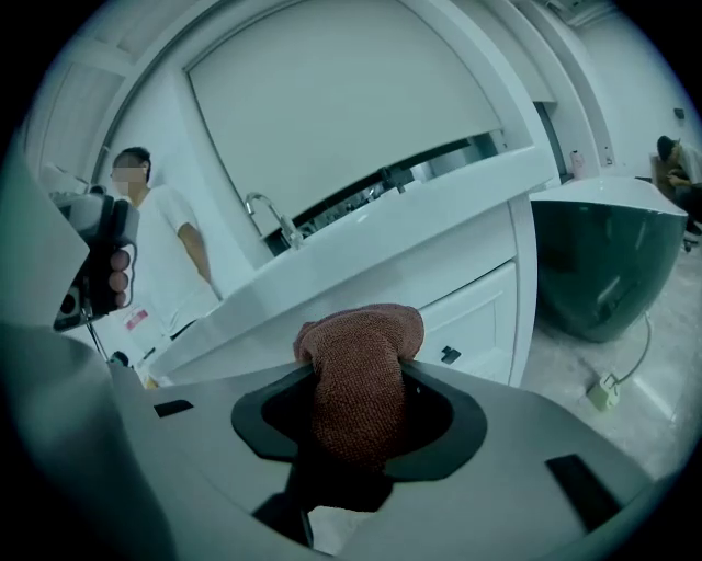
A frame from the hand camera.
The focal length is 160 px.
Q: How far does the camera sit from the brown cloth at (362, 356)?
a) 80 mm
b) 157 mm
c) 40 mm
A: a
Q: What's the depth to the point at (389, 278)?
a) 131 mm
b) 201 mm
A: b
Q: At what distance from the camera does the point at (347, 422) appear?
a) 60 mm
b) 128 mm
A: a
